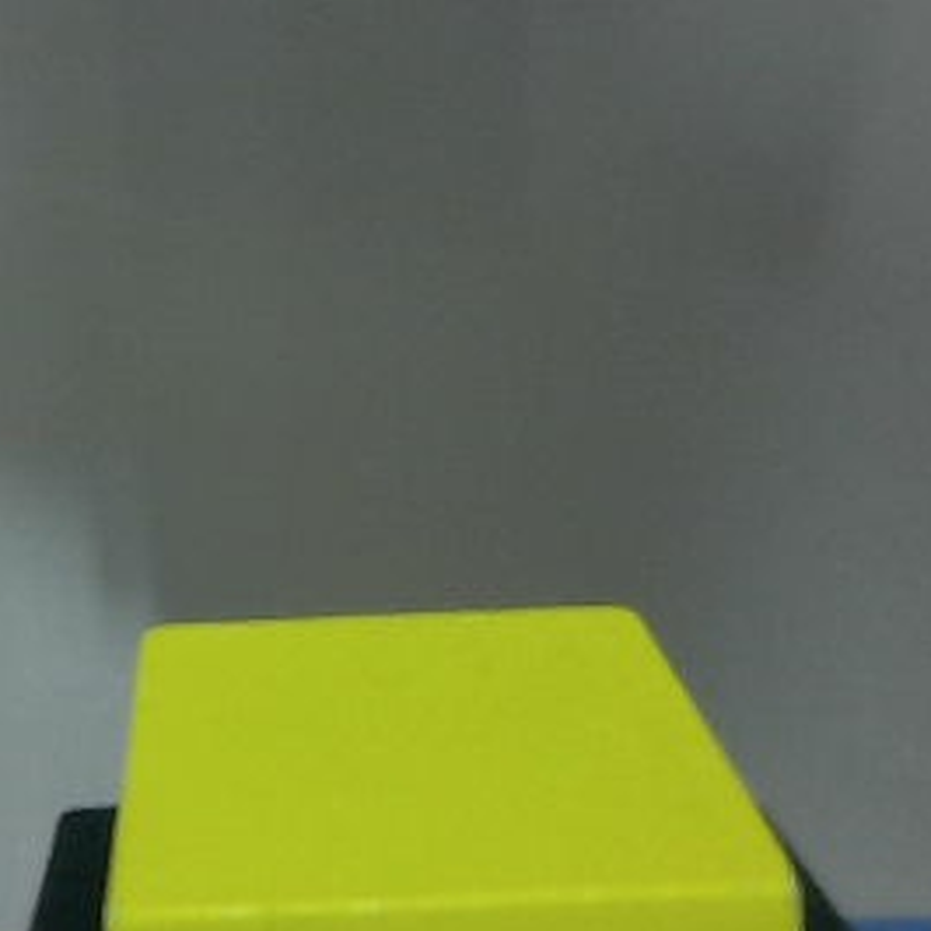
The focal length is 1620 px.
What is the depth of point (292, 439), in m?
0.210
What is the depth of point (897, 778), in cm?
22.0
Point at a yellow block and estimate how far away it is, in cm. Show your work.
Location: (453, 890)
Edge pixels: (113, 876), (792, 876)
Span in the image = 792 - 113 = 679 px
Physical span ≈ 5.0 cm
Distance from the camera = focal length * physical span / span in the image = 1620 * 5.0 / 679 = 11.9 cm
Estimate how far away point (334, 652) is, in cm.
15.6
